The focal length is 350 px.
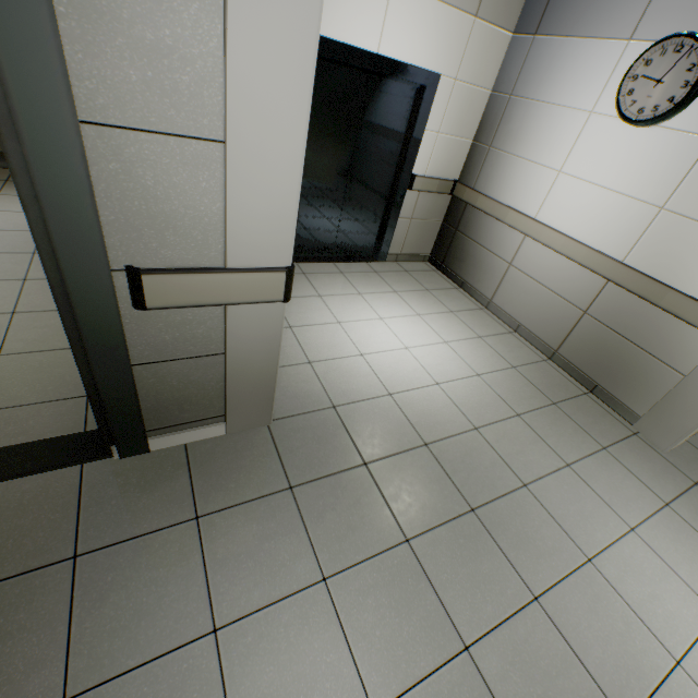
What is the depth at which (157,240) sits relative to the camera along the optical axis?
4.39 feet

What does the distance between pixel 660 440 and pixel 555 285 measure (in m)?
1.66

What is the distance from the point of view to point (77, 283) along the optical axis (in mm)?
1287

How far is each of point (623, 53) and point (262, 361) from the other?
3.87 meters

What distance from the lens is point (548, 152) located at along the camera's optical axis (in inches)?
139

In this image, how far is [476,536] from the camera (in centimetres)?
202

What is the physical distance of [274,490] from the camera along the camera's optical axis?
6.49ft

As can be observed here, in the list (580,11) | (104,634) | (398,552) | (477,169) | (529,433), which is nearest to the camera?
(104,634)

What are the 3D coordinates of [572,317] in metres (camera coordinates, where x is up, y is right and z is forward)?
(0.31, 2.25, 3.52)

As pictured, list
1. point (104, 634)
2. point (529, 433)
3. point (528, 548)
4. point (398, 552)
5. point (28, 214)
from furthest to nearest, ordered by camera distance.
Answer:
1. point (529, 433)
2. point (528, 548)
3. point (398, 552)
4. point (104, 634)
5. point (28, 214)

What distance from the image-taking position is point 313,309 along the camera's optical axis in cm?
354

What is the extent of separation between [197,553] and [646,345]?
3685mm

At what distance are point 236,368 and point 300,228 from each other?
2.76m

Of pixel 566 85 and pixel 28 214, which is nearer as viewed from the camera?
pixel 28 214

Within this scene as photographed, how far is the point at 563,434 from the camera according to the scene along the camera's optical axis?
2869 millimetres

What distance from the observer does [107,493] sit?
178 cm

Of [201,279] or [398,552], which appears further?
[398,552]

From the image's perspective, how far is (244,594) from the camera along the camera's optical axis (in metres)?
1.57

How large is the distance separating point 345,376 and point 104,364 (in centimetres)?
169

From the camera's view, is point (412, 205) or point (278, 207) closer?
point (278, 207)

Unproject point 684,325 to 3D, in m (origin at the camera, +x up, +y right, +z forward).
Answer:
(0.19, 2.67, 2.77)

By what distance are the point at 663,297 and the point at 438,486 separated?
2436 mm

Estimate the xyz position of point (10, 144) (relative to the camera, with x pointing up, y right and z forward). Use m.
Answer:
(0.59, -0.98, 1.01)
